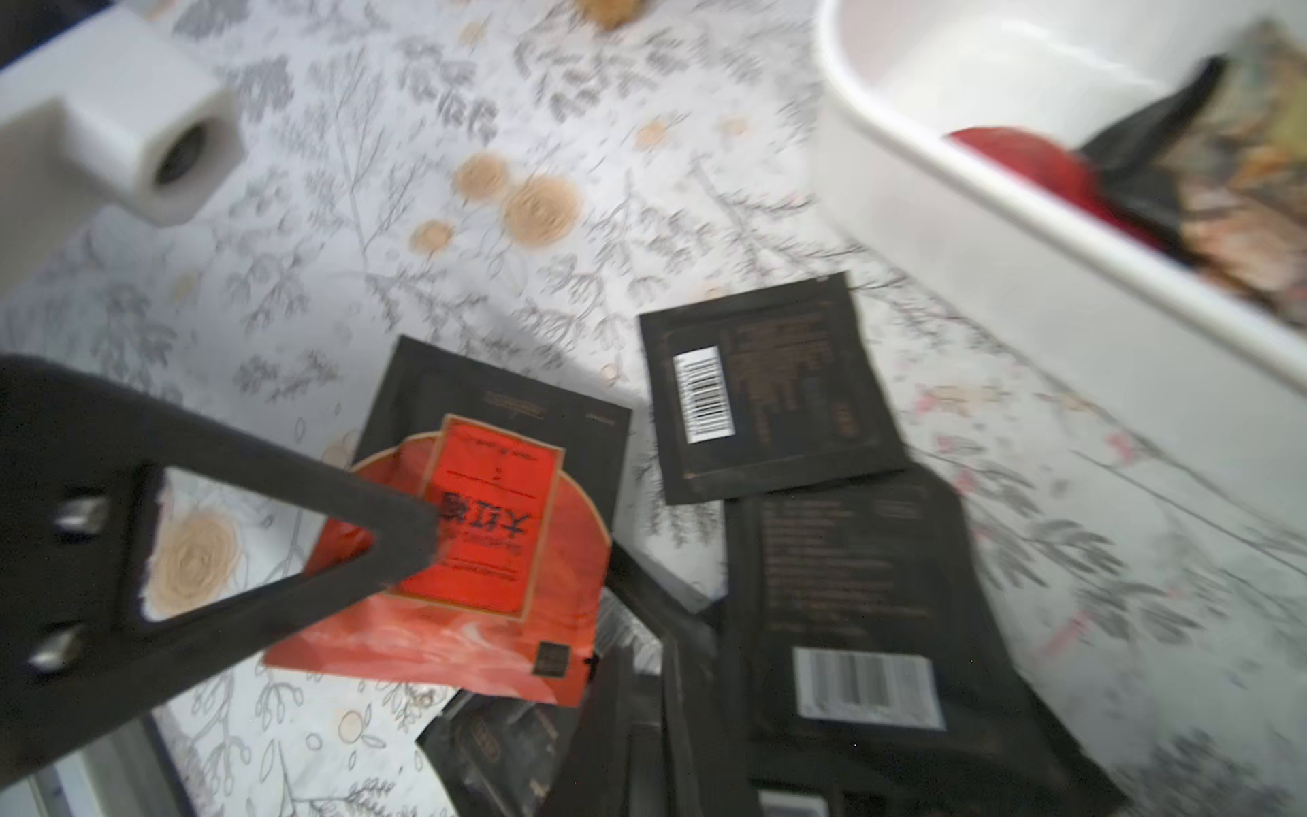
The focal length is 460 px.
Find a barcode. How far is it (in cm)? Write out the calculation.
Pixel: (855, 687)
Edges: (796, 682), (935, 693)
Apparent size = √((935 − 796)² + (693 − 682)²) = 139 px
Real size ≈ 3.6 cm
Distance from the camera = focal length × real size / apparent size = 460 × 3.6 / 139 = 11.9 cm
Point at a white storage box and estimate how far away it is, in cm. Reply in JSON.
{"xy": [1127, 49], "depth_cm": 19.4}
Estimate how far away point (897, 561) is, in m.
0.141
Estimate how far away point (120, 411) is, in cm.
8.5
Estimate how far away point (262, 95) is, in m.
0.278
